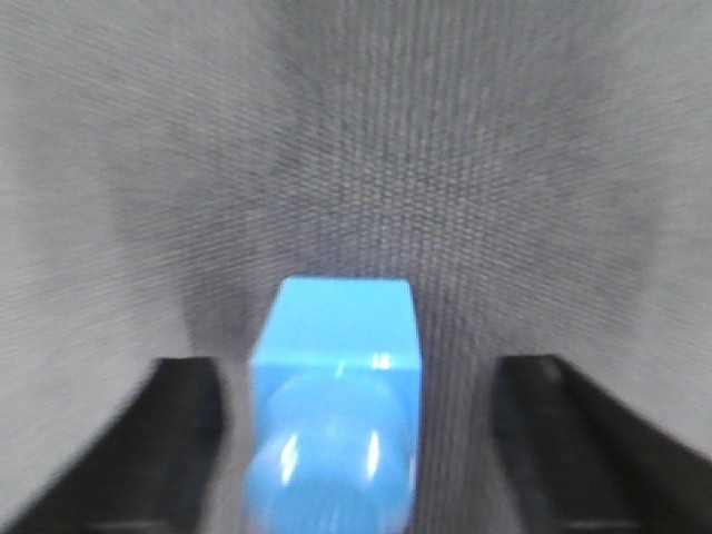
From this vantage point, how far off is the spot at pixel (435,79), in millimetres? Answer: Approx. 114mm.
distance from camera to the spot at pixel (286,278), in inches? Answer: Approx. 5.0in.
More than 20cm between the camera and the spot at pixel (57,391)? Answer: No.
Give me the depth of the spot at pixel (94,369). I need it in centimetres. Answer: Approx. 13.9cm.
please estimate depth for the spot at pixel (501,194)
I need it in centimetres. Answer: Approx. 12.1cm.
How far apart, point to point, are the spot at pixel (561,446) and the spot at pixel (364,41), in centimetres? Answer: Approx. 8.2cm.
